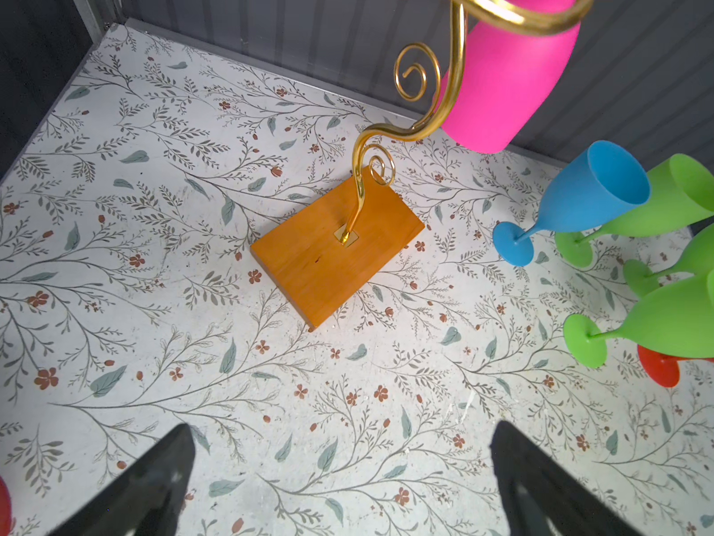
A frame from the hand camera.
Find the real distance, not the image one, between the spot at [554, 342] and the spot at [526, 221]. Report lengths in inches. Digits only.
7.5
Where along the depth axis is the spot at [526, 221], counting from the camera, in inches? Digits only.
20.8
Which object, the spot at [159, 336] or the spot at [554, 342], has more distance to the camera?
spot at [554, 342]
